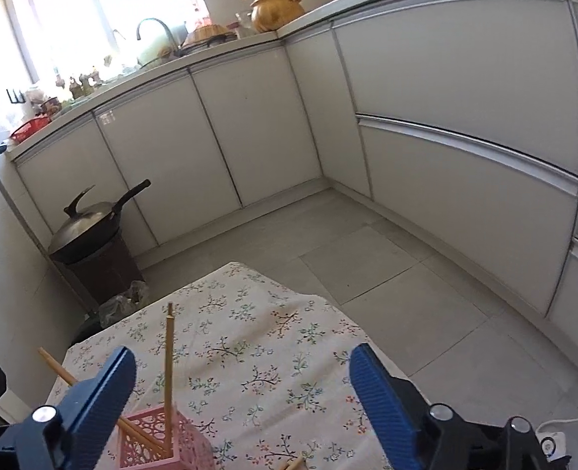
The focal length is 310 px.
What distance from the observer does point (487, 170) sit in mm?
562

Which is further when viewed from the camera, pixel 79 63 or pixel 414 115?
pixel 79 63

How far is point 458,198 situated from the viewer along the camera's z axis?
693 mm

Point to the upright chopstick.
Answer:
(168,362)

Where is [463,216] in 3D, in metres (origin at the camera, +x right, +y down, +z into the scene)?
(0.443, -0.058, 0.698)

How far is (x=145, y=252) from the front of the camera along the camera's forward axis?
1256 millimetres

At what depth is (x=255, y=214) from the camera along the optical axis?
140.0 cm

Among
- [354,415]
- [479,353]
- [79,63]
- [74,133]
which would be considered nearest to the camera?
[354,415]

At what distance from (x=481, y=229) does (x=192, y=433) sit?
2.369 ft

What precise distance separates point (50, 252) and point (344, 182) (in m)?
1.146

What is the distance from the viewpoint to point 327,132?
1204 mm

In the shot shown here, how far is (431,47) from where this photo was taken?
1.749 ft

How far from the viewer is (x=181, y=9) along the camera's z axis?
1351mm

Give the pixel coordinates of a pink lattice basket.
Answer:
[169,454]

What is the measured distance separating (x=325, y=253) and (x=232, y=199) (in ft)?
1.627

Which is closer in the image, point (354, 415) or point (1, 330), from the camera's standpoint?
point (354, 415)

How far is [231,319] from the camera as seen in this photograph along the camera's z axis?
50.0 cm

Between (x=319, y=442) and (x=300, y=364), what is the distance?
0.395 feet

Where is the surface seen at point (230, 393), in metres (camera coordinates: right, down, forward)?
(-0.076, 0.217, 0.383)
